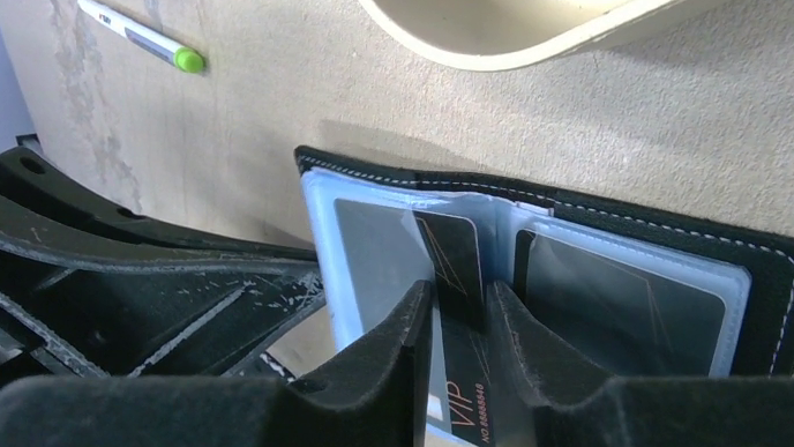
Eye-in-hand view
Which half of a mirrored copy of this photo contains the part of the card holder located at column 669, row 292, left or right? left
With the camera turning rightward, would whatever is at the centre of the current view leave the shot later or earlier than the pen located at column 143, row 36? later
